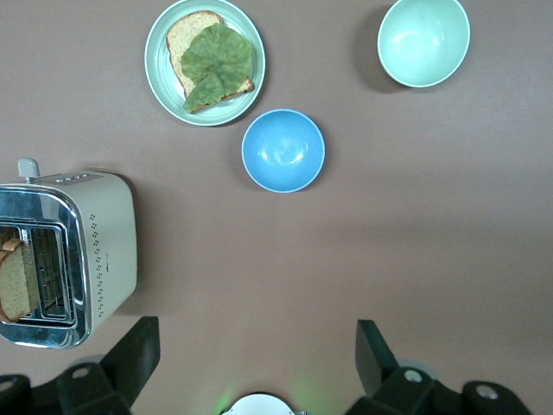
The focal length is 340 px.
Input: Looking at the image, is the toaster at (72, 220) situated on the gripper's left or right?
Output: Confirmed: left.
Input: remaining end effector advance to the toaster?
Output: Around 29.3 centimetres to go.
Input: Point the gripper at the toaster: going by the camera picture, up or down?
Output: Direction: up.
